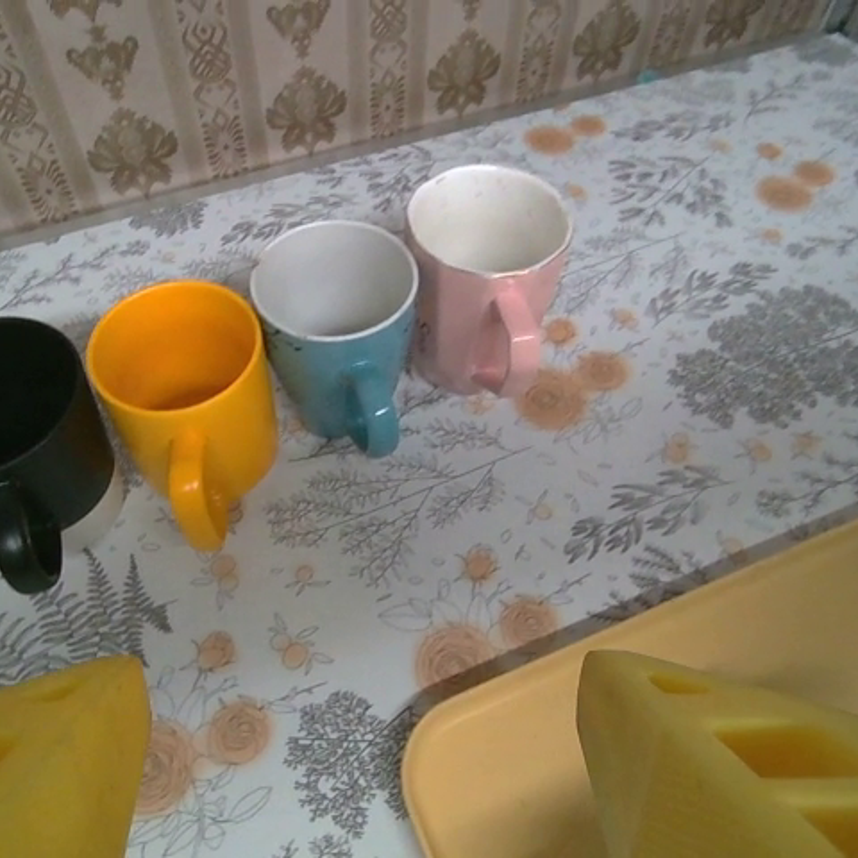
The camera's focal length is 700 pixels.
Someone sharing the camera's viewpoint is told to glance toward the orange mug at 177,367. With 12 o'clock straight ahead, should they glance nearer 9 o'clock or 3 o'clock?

9 o'clock

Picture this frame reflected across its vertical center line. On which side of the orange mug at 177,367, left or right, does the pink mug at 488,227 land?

left

